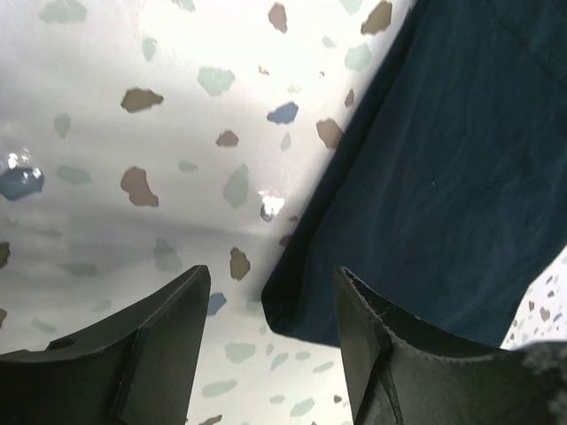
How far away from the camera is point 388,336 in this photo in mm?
77

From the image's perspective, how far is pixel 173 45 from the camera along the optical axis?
0.132 metres

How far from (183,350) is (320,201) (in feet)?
0.344

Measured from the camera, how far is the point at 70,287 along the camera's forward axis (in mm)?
147

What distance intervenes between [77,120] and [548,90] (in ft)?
0.894

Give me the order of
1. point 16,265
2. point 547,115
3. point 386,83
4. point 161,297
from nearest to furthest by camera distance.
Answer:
point 161,297, point 16,265, point 386,83, point 547,115

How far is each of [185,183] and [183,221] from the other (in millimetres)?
18

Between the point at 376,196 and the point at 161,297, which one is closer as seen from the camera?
the point at 161,297

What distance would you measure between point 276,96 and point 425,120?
3.41 inches

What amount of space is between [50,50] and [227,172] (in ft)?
0.254

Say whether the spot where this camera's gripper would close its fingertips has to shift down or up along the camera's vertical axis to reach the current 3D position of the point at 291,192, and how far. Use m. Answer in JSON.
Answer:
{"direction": "up", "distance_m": 0.036}

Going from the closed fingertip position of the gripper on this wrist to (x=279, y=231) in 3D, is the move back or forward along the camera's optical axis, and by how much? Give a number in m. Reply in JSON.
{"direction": "forward", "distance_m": 0.035}

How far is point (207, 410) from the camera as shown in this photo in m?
0.206

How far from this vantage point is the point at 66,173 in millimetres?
132

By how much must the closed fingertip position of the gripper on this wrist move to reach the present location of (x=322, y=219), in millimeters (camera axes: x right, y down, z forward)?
(26, -22, 36)

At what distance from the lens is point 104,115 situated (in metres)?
0.130

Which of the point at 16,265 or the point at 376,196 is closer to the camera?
the point at 16,265

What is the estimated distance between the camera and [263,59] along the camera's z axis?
5.85 inches

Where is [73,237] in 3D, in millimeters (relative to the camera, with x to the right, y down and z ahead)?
(-89, 9, 141)

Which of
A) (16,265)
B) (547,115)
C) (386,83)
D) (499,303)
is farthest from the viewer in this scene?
(499,303)

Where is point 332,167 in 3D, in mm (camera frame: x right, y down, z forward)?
(23, -25, 183)

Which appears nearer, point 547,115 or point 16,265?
point 16,265

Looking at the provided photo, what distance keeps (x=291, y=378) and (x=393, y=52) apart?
0.672ft

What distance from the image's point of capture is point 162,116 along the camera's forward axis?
0.139 meters

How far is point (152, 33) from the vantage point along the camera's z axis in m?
0.128

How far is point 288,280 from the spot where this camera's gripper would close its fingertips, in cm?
4.6

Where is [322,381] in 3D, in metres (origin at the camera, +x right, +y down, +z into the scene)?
(0.024, 0.117, 0.243)
